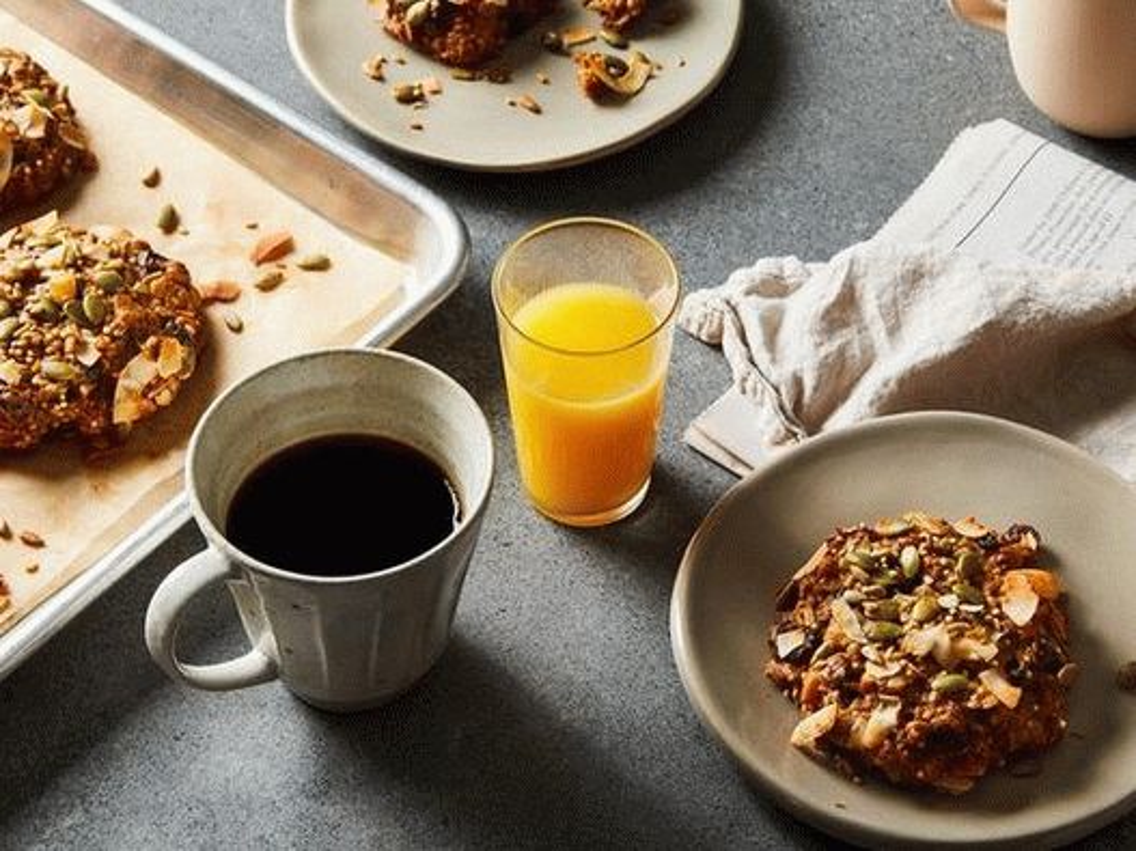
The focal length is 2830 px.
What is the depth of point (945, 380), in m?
0.923
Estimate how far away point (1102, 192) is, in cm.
100.4
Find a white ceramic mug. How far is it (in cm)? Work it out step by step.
Pixel: (345, 608)
Edge pixels: (285, 681), (384, 354)
Apparent size = sqrt((384 - 285)**2 + (681 - 354)**2) = 342 px
Physical size ~ 10.0 cm
Depth = focal length * physical size / apparent size = 2830 * 10.0 / 342 = 82.7 cm
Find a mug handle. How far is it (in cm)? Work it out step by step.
Pixel: (171, 621)
Edge pixels: (171, 574), (229, 690)
Apparent size = sqrt((229 - 171)**2 + (690 - 574)**2) = 130 px
Physical size ~ 3.7 cm
Depth = focal length * physical size / apparent size = 2830 * 3.7 / 130 = 80.5 cm
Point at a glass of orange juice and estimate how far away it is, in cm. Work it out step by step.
Pixel: (585, 363)
Edge pixels: (585, 218), (585, 524)
Apparent size = 524 - 218 = 306 px
Physical size ~ 9.7 cm
Depth = focal length * physical size / apparent size = 2830 * 9.7 / 306 = 89.7 cm
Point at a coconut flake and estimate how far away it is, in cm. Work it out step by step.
Pixel: (134, 388)
Edge pixels: (123, 423), (145, 352)
Apparent size = sqrt((145 - 123)**2 + (423 - 352)**2) = 74 px
Physical size ~ 2.5 cm
Depth = focal length * physical size / apparent size = 2830 * 2.5 / 74 = 95.6 cm
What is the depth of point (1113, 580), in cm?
86.3
